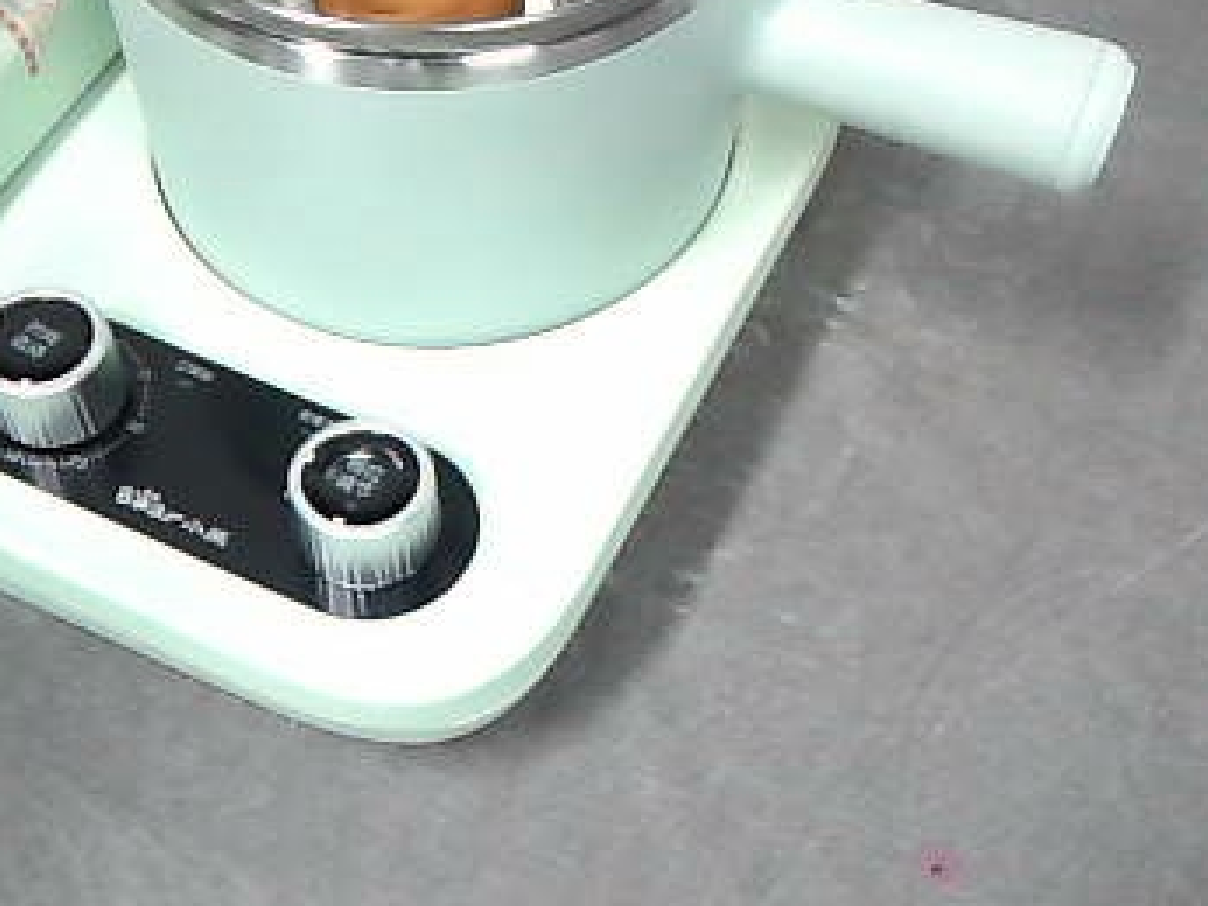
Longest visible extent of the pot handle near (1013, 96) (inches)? ~3.1 inches.
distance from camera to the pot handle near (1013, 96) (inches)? ~13.2 inches.
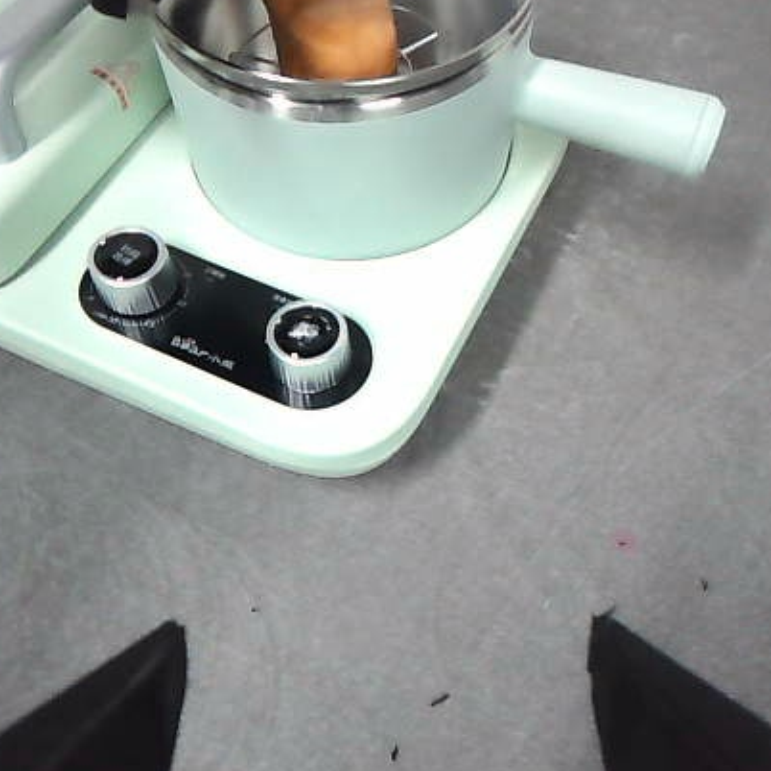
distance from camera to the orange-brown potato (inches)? ~13.4 inches.
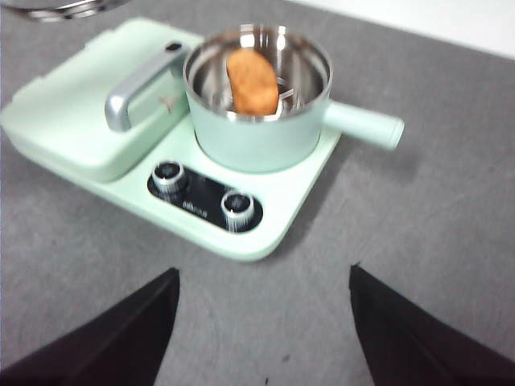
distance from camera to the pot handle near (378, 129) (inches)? ~14.3 inches.
